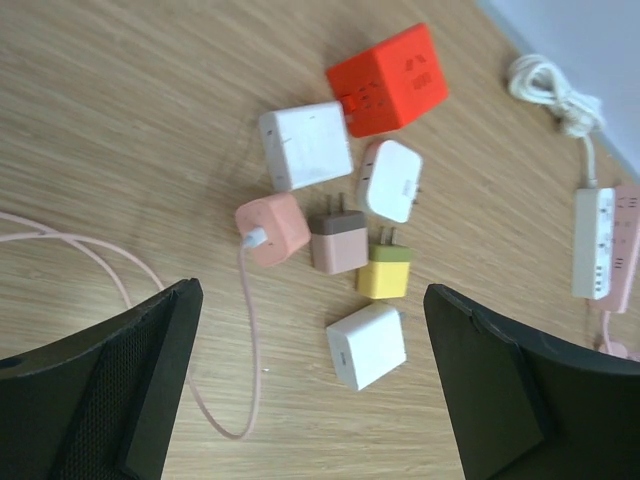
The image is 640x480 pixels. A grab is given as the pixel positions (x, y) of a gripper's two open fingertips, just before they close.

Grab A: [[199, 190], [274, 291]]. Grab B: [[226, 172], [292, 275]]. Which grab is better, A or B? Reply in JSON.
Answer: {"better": "B", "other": "off_balance"}

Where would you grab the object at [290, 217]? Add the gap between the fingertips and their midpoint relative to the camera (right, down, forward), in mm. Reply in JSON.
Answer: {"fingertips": [[227, 185], [310, 247]], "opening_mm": 78, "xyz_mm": [-34, -17, 275]}

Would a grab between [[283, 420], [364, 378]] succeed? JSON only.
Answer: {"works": false, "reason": "slips"}

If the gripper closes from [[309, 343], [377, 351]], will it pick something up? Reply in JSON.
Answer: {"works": false, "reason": "finger_hits_object"}

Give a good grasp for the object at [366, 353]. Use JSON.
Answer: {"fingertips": [[341, 391], [349, 303]]}

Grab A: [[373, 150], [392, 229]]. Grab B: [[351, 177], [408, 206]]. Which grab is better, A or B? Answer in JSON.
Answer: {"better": "B", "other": "finger_hits_object"}

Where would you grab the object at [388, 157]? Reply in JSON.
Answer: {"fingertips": [[385, 229], [406, 146]]}

